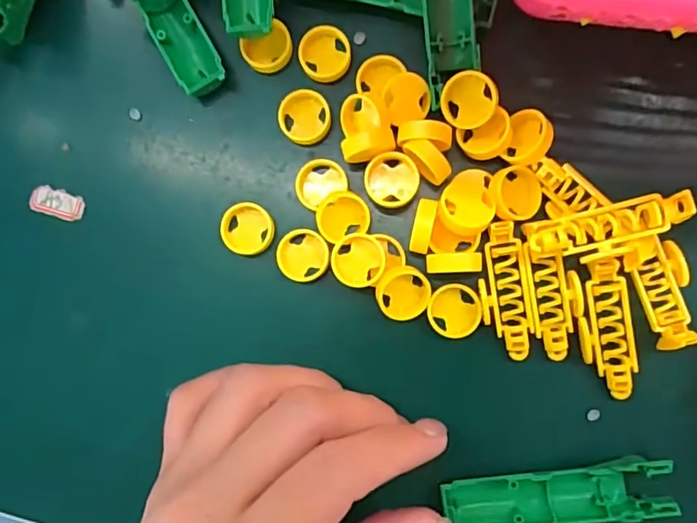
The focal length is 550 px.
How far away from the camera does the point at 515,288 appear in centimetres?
19.6

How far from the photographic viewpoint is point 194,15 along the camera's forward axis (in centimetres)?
21.0

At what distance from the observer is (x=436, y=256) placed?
7.68 inches

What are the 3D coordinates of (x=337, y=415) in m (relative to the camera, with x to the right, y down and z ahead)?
(-0.003, 0.048, 0.170)

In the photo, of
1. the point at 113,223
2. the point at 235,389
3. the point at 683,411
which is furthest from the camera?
the point at 113,223

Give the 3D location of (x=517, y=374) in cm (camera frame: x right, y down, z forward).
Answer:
(6.1, 4.1, 19.8)

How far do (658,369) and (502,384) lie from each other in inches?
2.17

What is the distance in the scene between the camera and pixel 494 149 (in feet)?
0.65

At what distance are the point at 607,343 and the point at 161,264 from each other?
0.17 meters

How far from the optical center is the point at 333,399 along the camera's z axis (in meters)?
0.17

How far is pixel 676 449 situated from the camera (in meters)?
0.20

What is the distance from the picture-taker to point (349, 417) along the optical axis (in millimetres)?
172

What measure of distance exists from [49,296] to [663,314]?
0.23m

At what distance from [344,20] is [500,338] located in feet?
0.44

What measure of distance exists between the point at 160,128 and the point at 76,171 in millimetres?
39

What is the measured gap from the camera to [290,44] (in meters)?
0.21

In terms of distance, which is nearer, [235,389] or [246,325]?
[235,389]

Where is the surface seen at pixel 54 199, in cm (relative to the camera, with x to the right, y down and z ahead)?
(-11.7, -2.5, 22.1)

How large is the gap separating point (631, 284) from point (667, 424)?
2.08 inches

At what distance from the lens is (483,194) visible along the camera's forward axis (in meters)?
0.19

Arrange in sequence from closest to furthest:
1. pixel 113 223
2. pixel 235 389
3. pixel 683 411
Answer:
pixel 235 389
pixel 683 411
pixel 113 223
